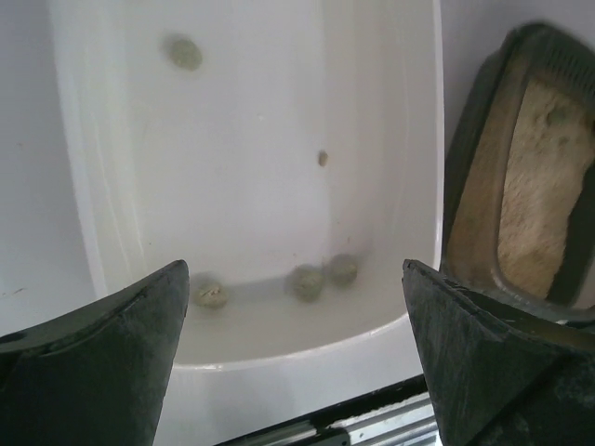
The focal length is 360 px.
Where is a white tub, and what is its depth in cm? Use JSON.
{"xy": [195, 167], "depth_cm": 37.5}
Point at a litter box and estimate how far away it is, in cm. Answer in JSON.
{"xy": [519, 186], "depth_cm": 49.8}
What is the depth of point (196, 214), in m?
0.380
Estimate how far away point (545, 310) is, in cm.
40.8
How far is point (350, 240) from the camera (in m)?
0.442
